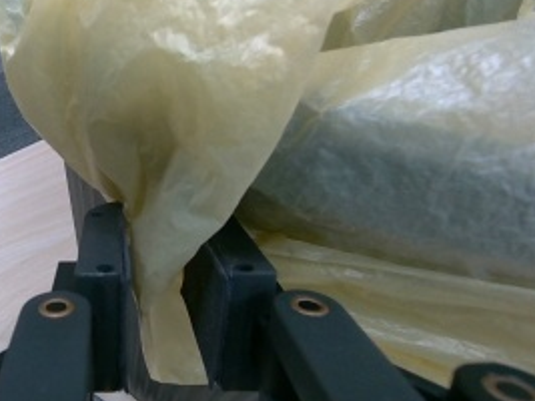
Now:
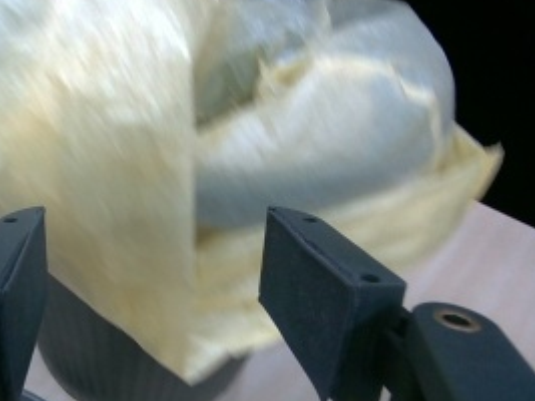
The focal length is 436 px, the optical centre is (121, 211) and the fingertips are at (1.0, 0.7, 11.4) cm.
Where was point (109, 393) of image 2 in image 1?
out of view
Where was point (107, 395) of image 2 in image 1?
out of view
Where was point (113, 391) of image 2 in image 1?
[185, 400]
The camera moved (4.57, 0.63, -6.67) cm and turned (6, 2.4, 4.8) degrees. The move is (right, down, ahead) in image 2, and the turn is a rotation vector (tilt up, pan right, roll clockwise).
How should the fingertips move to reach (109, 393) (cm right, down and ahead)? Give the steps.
Same point in image 1: out of view, so can't triangulate
Depth ≈ 31.0 cm
Right of the camera ≈ -0.9 cm
Down from the camera ≈ 13.1 cm
From the fingertips = (right, down, depth) − fingertips = (-0.9, 13.1, 31.0) − (1.0, 0.7, 11.4) = (-1.9, 12.4, 19.6) cm
Is that point where the fingertips would close? no
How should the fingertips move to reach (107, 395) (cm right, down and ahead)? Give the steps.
Same point in image 1: out of view, so can't triangulate
Depth ≈ 31.2 cm
Right of the camera = (x − centre x) × depth / focal length = (107 − 121) × 31.2 / 436 = -1.0 cm
Down from the camera = (y − centre y) × depth / focal length = (395 − 211) × 31.2 / 436 = 13.2 cm
From the fingertips = (right, down, depth) − fingertips = (-1.0, 13.2, 31.2) − (1.0, 0.7, 11.4) = (-2.0, 12.5, 19.8) cm
Is that point where the fingertips would close? no
